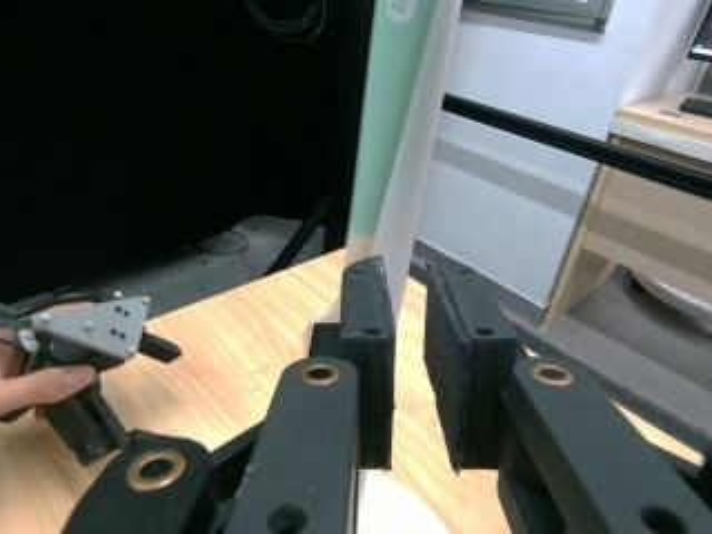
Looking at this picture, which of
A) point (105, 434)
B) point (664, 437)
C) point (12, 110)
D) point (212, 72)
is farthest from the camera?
point (212, 72)

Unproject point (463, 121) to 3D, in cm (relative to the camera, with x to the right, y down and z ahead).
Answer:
(38.8, -52.3, 172.6)

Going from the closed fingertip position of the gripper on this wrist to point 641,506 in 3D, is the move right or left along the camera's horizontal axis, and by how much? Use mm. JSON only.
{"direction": "right", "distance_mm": 17}

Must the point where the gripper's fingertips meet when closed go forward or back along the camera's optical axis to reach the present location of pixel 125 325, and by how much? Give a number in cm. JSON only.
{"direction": "forward", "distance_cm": 25.4}

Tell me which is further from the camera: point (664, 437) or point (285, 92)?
point (285, 92)

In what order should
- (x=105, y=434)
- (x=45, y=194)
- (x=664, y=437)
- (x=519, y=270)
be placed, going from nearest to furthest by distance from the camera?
(x=105, y=434) < (x=664, y=437) < (x=45, y=194) < (x=519, y=270)

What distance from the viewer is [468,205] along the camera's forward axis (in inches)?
71.85

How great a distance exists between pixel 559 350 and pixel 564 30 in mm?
1036

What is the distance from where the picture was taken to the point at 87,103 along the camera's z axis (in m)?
1.371

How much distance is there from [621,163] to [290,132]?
1.252 m

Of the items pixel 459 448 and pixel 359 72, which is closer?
pixel 459 448

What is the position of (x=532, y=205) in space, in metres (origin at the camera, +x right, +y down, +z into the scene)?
(0.603, -0.208, 1.634)

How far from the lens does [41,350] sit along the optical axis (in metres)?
0.352

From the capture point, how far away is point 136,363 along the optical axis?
1.707ft

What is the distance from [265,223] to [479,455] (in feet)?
7.250

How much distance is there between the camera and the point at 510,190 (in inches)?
65.90

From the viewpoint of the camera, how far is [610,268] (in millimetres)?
2072

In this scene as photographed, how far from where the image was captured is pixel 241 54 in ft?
5.331

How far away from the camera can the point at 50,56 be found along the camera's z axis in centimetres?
125.3

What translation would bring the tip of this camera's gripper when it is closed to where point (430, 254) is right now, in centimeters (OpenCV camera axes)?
(29.3, -5.6, 185.4)

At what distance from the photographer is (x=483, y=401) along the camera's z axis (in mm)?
77

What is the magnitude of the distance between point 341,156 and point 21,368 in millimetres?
1462

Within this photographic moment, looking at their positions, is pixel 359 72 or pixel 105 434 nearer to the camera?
pixel 105 434

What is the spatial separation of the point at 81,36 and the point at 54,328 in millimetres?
1269

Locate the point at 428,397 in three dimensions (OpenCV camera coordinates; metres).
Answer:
(0.079, 0.142, 0.525)

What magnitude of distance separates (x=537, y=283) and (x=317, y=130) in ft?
3.514

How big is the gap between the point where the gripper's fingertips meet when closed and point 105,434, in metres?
0.354
